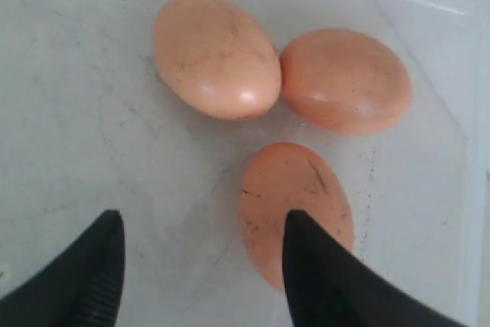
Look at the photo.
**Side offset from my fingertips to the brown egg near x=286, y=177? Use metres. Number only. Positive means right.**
+0.030

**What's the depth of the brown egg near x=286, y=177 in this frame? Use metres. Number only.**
0.165

